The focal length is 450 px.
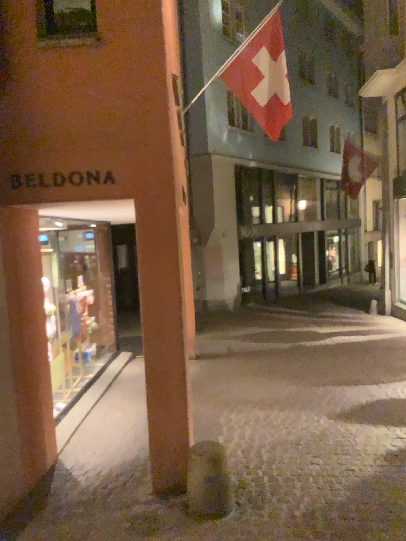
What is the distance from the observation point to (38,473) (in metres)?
3.57

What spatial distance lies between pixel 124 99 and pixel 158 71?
292 mm

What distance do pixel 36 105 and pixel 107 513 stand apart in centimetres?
278

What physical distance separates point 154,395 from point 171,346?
1.22 feet

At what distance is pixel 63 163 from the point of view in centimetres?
310

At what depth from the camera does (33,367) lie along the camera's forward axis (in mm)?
3617

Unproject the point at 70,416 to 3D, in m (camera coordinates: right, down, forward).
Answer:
(-1.40, 1.61, 4.82)

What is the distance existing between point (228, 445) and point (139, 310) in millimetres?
1770

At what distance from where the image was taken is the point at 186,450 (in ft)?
10.6

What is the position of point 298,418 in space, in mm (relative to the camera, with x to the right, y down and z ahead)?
(1006, 1613, 4762)

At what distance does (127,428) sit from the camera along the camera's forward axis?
15.0ft

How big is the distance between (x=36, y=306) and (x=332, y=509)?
262 cm

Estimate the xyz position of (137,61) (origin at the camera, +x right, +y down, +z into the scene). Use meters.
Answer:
(-0.43, -1.36, 3.05)

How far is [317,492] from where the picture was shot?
327 centimetres

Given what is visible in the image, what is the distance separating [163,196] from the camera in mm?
3123

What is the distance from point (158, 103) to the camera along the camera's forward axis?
3082 mm

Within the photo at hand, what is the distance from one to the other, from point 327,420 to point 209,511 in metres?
2.11

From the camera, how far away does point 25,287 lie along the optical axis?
135 inches
